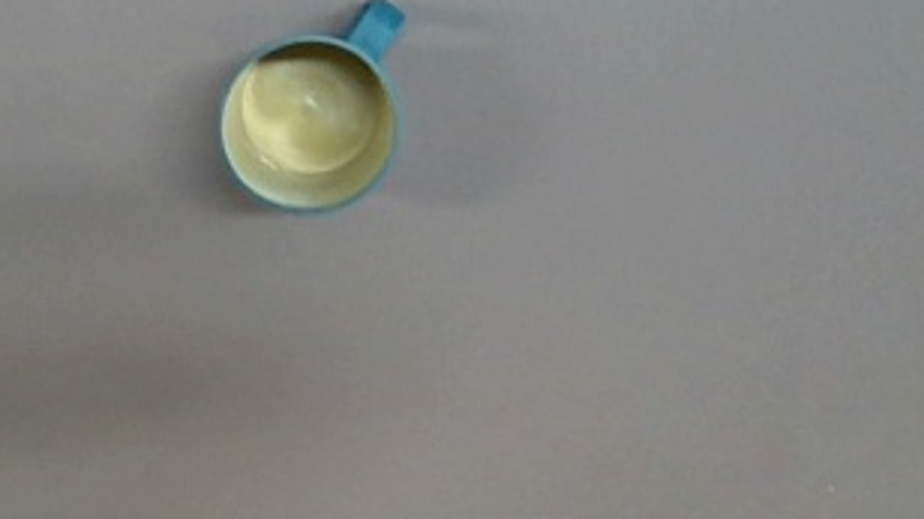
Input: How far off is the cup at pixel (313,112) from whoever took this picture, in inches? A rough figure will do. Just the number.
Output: 24
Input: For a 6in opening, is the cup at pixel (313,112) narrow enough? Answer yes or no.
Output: Yes
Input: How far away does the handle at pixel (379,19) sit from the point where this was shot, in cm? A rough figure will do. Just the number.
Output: 58
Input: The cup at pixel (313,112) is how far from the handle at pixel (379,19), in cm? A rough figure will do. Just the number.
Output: 6
